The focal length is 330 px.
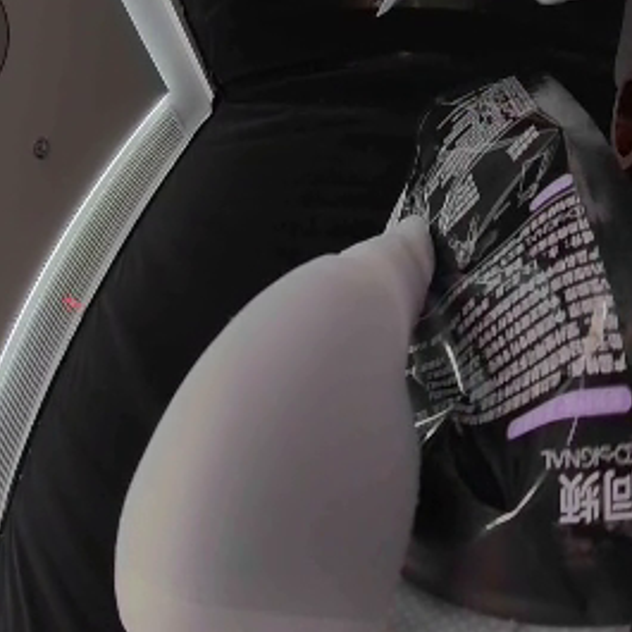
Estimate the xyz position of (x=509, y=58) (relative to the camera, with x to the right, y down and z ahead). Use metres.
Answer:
(0.645, -0.705, 0.833)

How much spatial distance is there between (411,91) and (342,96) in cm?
27.3

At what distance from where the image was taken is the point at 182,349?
0.859 meters

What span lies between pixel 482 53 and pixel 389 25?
34.2cm

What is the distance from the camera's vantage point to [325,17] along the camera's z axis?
102.0 cm

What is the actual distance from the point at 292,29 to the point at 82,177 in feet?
3.139

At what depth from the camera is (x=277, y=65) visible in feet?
4.134

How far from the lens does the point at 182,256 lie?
3.425ft

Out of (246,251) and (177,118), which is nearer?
(246,251)

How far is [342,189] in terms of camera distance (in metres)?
0.898

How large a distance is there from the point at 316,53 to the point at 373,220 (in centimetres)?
76.3

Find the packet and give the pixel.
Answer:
[542, 361]

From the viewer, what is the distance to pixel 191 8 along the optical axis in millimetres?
1129

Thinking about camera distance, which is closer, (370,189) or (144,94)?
(370,189)

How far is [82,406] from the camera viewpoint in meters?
0.925

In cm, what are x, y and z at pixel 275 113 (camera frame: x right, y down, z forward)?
(-17.9, -68.0, 124.8)

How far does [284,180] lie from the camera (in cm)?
101.7

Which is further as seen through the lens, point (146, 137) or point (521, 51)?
point (146, 137)
